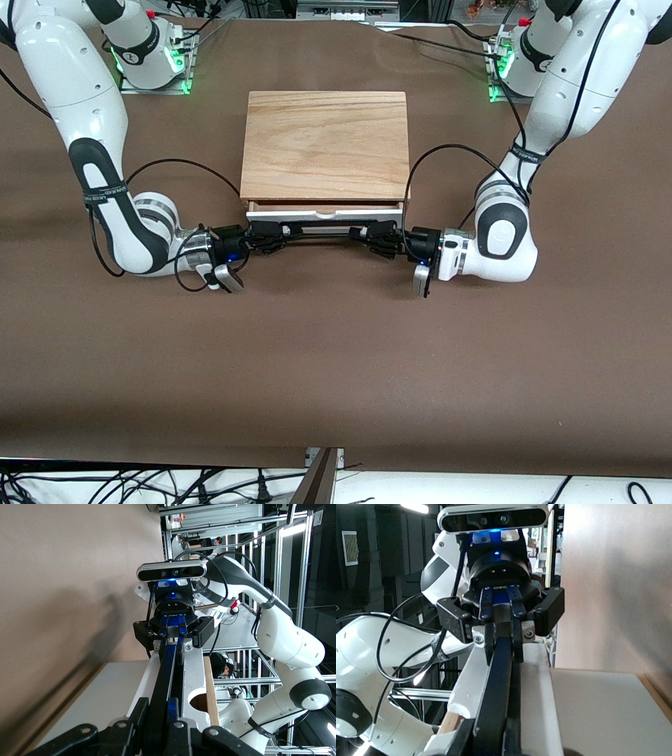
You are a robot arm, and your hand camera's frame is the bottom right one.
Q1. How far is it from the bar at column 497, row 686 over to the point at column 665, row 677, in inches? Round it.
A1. 9 in

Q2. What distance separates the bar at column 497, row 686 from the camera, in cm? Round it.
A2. 18 cm

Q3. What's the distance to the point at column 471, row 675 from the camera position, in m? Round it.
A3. 0.26 m

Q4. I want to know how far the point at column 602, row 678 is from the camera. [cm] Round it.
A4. 35 cm

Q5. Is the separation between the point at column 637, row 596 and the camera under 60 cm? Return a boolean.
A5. true

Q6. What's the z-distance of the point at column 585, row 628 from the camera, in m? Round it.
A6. 0.76 m

